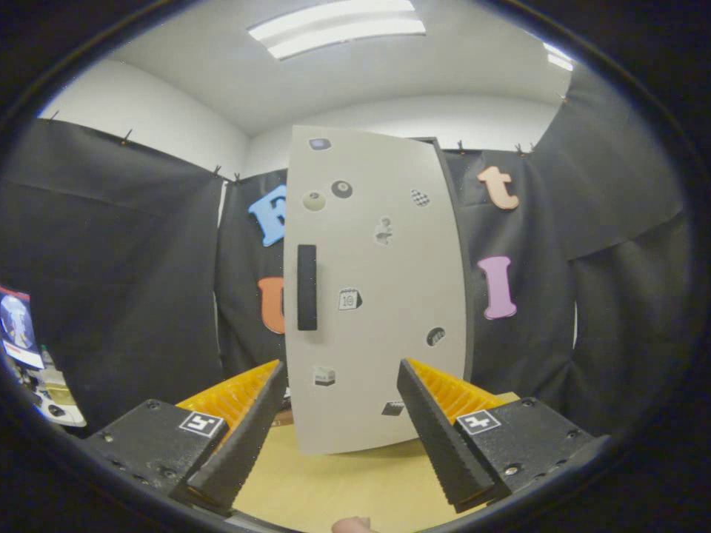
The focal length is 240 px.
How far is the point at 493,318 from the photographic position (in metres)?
0.909

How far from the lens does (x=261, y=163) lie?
6.448 ft

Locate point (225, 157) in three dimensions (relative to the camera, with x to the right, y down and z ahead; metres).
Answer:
(-1.163, -1.169, 1.729)

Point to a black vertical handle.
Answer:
[306, 288]

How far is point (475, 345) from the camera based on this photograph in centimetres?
92.1

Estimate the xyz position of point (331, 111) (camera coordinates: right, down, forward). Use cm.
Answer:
(-18.9, -174.1, 183.9)

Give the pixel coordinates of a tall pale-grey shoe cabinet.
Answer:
[375, 297]

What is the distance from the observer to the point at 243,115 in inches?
69.01

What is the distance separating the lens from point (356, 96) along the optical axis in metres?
1.693

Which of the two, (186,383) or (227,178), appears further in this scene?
(227,178)

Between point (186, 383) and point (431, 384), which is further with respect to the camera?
point (186, 383)

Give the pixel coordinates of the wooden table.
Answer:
[335,485]

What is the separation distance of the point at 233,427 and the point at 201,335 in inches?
48.69

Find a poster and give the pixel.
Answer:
[18,326]

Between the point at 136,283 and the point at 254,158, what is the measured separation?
1.882 meters

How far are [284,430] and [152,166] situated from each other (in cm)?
150.8

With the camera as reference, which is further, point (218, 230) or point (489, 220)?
point (218, 230)

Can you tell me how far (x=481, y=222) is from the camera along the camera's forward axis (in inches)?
38.37

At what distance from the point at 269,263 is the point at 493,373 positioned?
4.185 feet

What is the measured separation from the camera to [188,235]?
1038 mm

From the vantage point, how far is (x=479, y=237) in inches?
38.41
